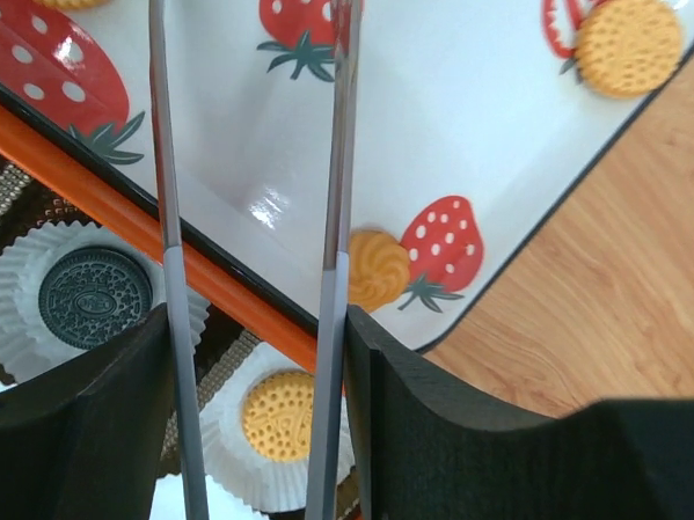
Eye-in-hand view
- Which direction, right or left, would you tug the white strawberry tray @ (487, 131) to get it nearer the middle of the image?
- Left.
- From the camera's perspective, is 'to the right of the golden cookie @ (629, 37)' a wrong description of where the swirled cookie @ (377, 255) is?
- Yes.
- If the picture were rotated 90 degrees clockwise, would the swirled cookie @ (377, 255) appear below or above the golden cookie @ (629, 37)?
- Above.
